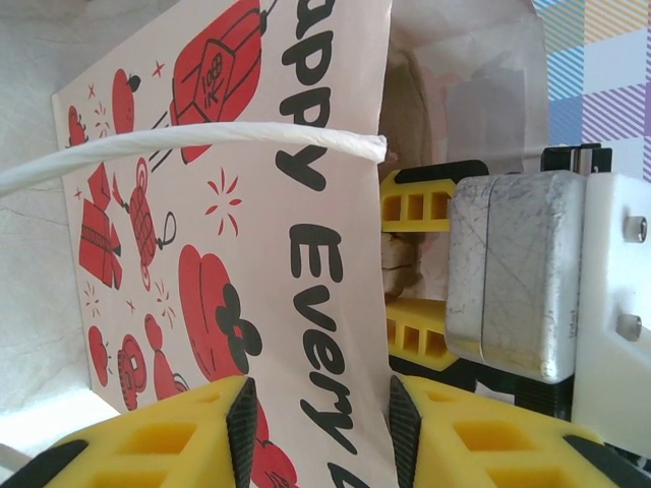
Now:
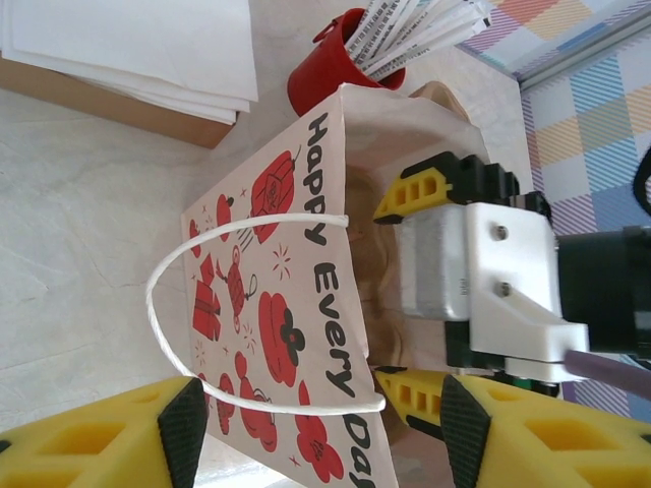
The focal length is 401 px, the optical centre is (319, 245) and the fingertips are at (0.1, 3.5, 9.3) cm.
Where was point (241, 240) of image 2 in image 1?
[151, 151]
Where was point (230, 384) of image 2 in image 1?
[139, 352]
